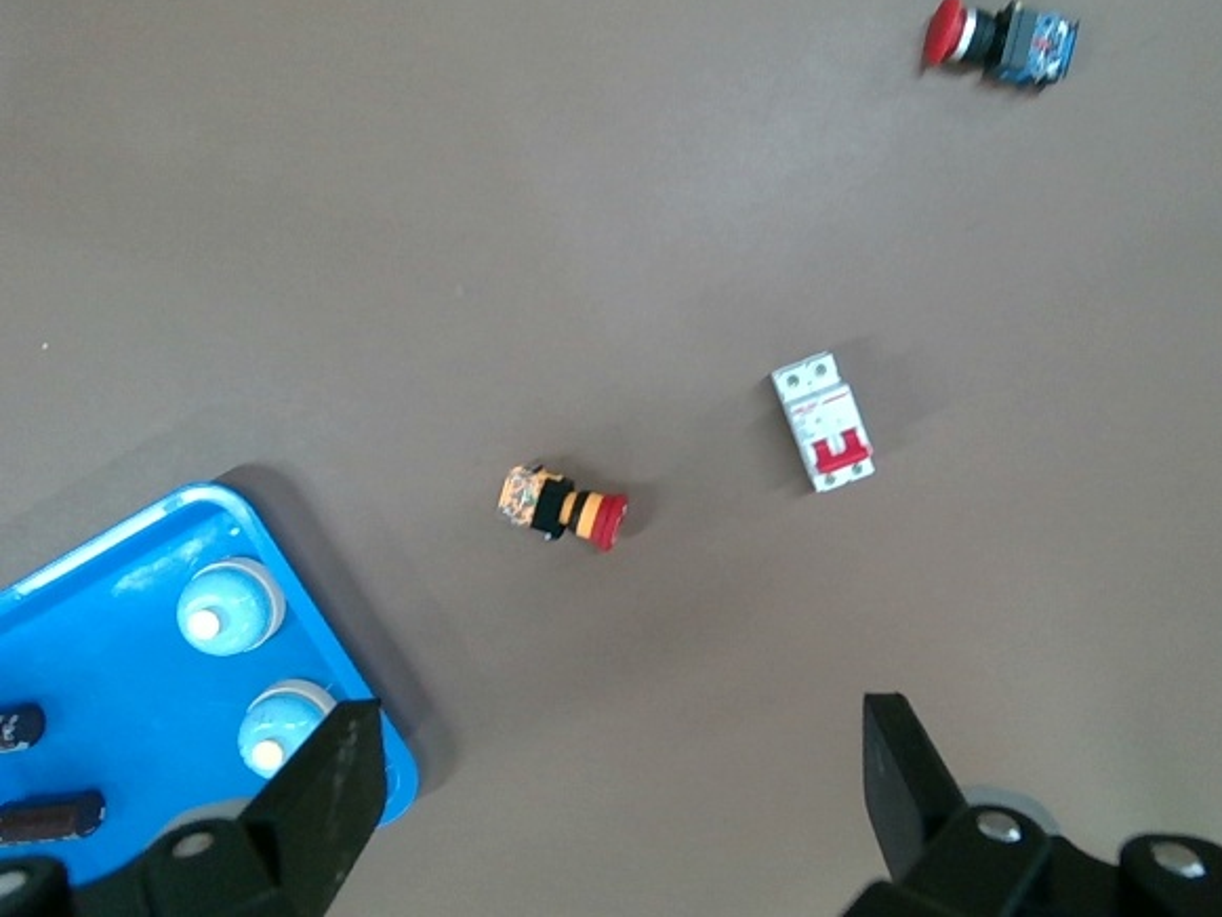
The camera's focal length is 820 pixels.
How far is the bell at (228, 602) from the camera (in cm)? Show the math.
Actual span ≈ 6.2 cm
Edge pixels: (217, 562), (243, 653)
Apparent span = √((243 − 217)² + (653 − 562)²) = 95 px
Distance from the camera = focal length × actual span ÷ apparent span = 820 × 6.2 ÷ 95 = 53.5 cm
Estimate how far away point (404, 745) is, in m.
0.542
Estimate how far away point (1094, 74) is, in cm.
49.0
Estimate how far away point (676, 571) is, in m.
0.548
